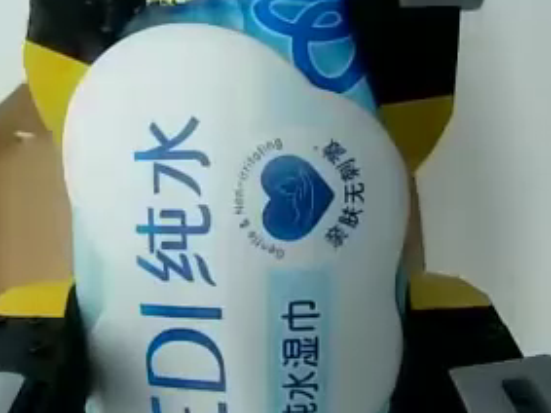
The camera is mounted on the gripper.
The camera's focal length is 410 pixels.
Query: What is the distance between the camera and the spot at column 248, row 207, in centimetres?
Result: 8.0 centimetres
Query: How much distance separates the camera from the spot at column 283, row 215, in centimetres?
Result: 8.0 centimetres
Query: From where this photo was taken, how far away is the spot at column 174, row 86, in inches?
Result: 3.1 inches
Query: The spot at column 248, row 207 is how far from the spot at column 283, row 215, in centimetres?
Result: 0.7 centimetres
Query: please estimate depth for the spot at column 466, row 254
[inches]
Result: 10.6 inches
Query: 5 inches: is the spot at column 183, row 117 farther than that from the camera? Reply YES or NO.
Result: NO
